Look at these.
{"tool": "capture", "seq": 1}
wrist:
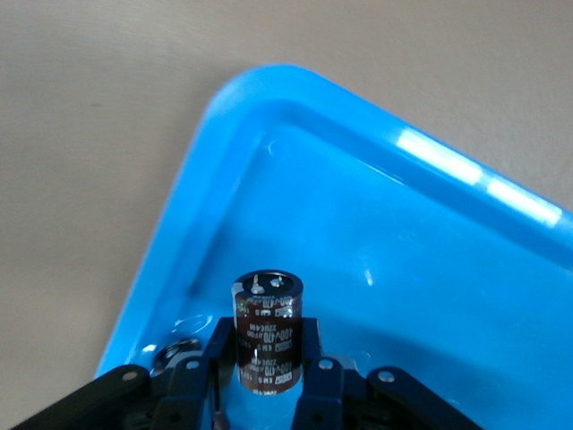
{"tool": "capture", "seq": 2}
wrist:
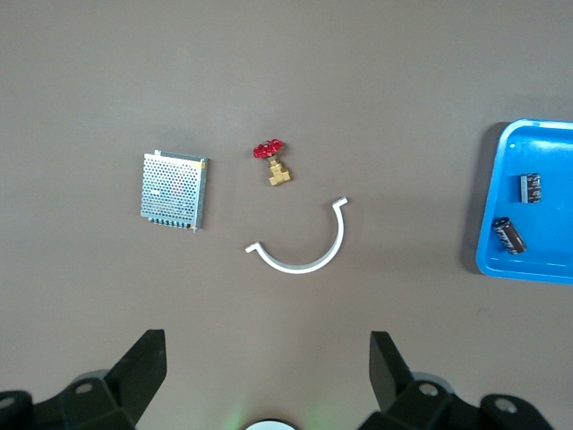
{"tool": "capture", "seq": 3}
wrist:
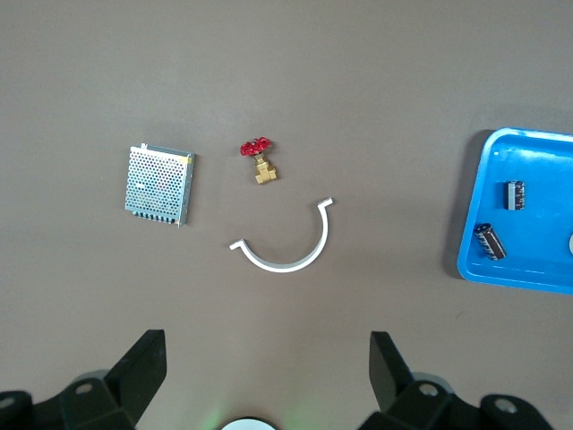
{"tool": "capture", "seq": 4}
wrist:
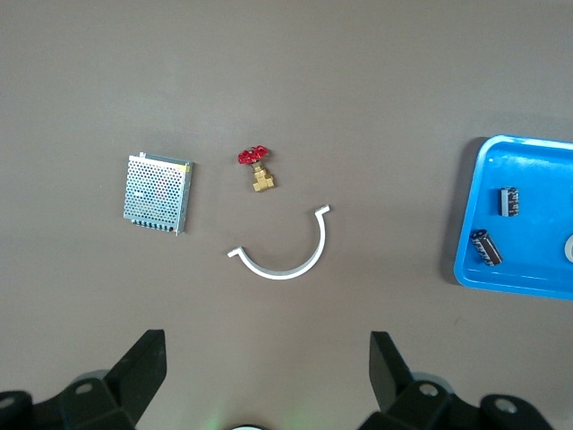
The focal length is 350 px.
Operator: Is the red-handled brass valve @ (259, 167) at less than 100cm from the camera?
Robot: yes
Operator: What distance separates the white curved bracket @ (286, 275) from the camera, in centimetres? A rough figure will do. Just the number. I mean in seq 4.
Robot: 62
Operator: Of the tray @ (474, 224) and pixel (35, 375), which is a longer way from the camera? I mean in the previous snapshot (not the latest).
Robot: pixel (35, 375)
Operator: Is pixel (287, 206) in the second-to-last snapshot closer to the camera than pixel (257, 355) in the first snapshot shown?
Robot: no
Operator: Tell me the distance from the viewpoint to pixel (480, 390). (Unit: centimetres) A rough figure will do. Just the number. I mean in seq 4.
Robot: 67
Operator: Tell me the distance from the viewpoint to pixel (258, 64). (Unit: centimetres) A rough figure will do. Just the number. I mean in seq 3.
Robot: 58
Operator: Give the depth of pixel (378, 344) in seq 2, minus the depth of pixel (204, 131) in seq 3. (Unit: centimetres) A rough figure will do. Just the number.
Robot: -47
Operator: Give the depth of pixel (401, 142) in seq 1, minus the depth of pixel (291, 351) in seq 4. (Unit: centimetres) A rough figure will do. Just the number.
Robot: -52
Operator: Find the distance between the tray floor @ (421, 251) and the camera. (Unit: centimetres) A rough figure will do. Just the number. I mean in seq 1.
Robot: 20
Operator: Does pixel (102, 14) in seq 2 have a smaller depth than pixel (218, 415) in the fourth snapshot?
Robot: yes
